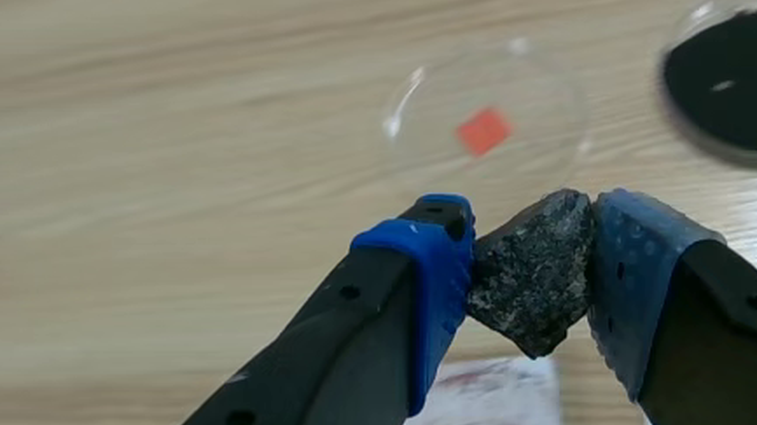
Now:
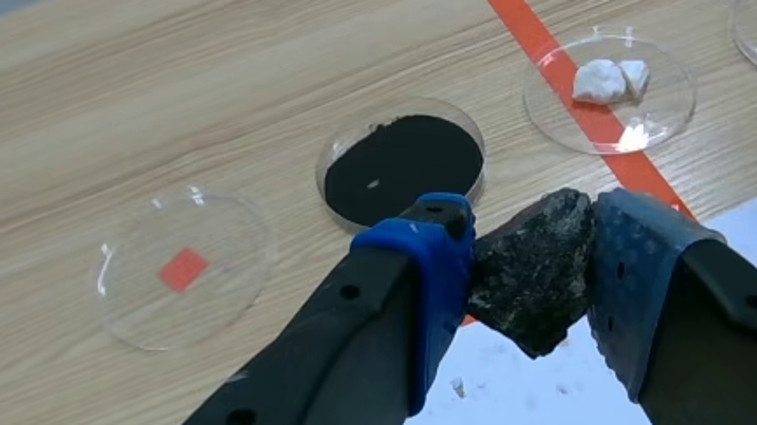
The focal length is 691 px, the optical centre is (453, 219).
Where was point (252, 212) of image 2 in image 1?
[570, 84]
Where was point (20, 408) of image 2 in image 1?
[304, 235]
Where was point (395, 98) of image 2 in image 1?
out of view
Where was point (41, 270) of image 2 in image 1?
[337, 93]
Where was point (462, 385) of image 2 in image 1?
out of view
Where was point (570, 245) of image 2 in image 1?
moved
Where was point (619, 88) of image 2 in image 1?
out of view
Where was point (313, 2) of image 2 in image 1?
out of view
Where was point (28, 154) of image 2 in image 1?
out of view
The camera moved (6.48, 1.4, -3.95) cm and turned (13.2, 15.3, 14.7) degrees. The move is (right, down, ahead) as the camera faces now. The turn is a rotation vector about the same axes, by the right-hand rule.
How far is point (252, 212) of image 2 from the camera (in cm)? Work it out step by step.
Match in image 1: (570, 84)
Lens distortion: small
Corrected for the turn = (570, 84) rotated by (-13.2, -15.3, -14.7) degrees = (368, 243)
Shift in x = 368 - 252 = 116 px
Pixels from centre = 368 - 453 = -85 px
Depth = (focal length × move right - pixels from centre × move ahead) / shift = (691 × 6.48 - (-85) × (-3.95)) / 116 = (4477.68 - 335.75) / 116 = 4141.93 / 116 = 35.7 cm
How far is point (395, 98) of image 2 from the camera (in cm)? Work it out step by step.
Match in image 1: out of view, so can't triangulate
Depth ≈ 38.8 cm
